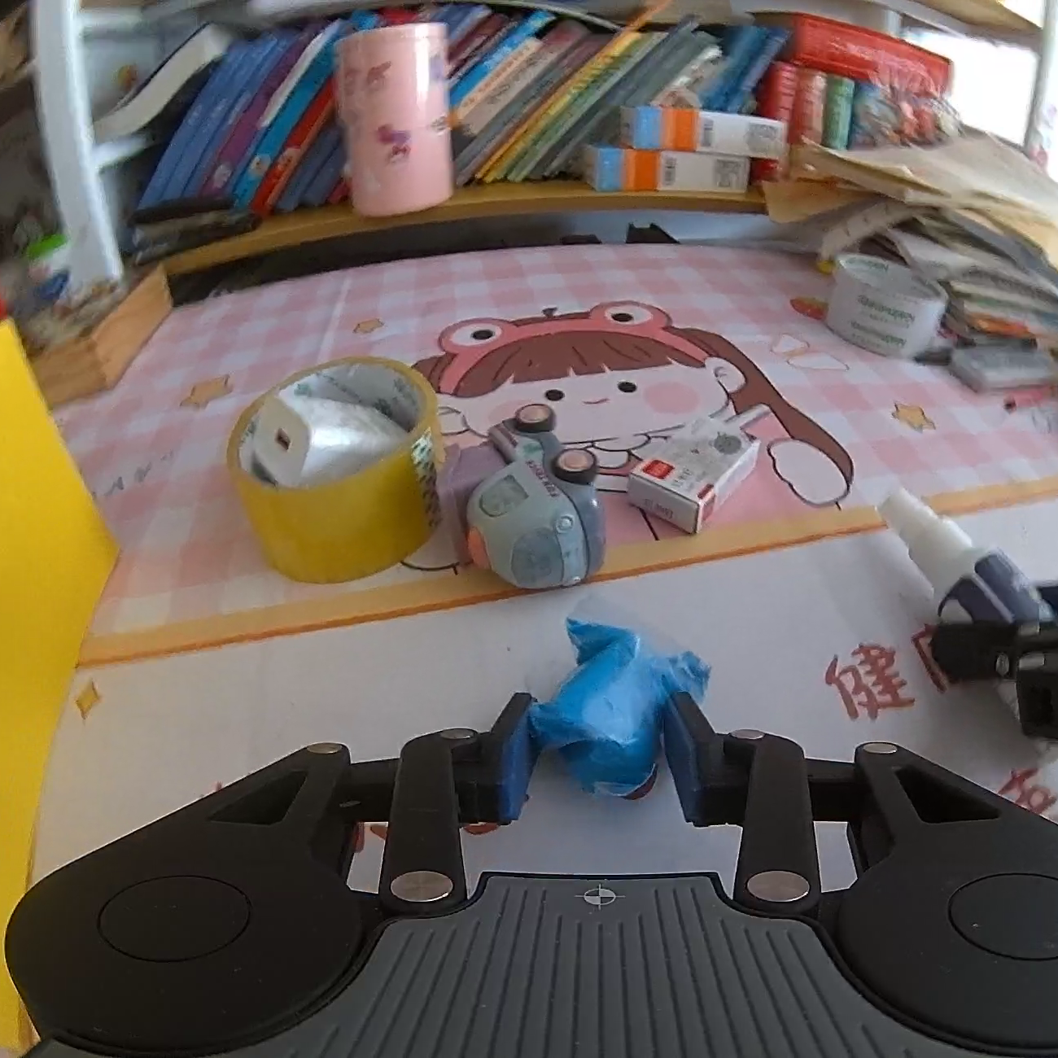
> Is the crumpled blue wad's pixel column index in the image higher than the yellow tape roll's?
yes
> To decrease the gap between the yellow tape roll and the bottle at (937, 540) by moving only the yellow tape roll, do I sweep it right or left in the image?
right
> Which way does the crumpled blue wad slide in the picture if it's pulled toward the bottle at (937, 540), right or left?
right
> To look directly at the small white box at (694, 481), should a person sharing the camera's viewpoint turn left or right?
right
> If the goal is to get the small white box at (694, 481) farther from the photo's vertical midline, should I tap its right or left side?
left
